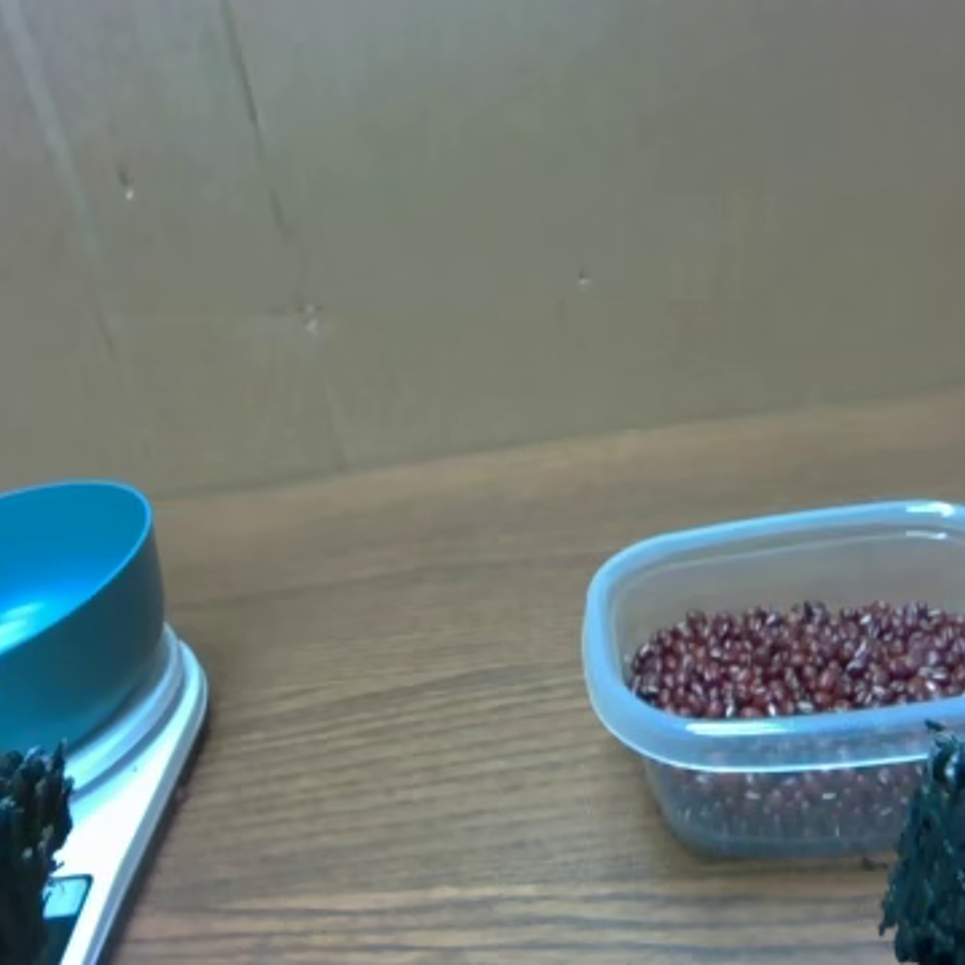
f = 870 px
**Is the white scale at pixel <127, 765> on the left or right of the gripper as seen in the photo?**
My answer: left.

**Relative to the gripper, how far over to the left or right is the bowl at pixel <1, 652>?**
I'd say 0.170 meters left.

